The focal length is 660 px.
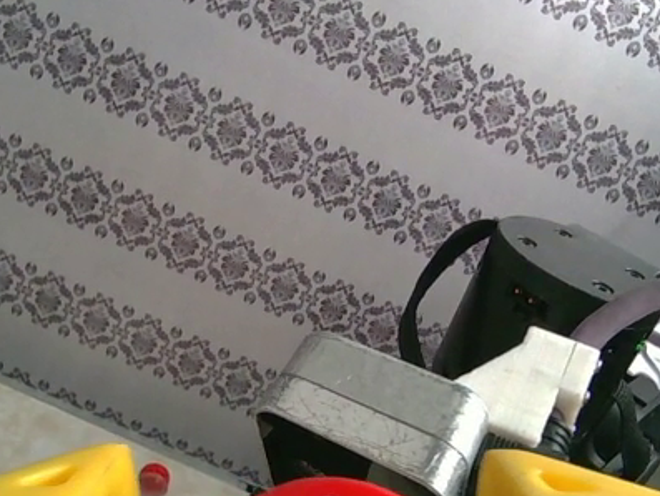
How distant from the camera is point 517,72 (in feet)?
2.14

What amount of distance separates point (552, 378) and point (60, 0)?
0.65 m

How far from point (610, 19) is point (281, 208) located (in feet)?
1.23

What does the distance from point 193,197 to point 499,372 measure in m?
0.59

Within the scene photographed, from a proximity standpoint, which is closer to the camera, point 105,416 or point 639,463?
point 639,463

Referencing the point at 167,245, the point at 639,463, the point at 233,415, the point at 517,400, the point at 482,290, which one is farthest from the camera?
the point at 233,415

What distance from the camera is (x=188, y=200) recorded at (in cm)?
69.6

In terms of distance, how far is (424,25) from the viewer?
0.64 meters

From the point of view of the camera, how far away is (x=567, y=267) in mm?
203

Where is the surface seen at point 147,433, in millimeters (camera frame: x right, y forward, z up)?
(-221, 784, -224)

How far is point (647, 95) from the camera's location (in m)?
0.66

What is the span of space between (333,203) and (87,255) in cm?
28.0

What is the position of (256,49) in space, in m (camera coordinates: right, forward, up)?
(-0.073, 0.646, 0.198)

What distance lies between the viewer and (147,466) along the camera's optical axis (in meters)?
0.62

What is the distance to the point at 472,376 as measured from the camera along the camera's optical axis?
13.6 cm

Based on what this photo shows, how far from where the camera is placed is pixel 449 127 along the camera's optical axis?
66.9 cm

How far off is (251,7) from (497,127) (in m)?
0.27

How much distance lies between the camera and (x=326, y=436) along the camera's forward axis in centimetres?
12.5

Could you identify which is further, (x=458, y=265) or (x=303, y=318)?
(x=303, y=318)

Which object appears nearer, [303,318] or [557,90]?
[557,90]

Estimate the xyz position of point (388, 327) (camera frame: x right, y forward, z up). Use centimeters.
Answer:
(6.4, 73.7, -8.8)

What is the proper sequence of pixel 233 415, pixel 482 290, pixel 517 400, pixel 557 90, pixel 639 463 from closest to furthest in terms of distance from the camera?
pixel 517 400 → pixel 482 290 → pixel 639 463 → pixel 557 90 → pixel 233 415

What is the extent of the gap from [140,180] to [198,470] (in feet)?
1.12
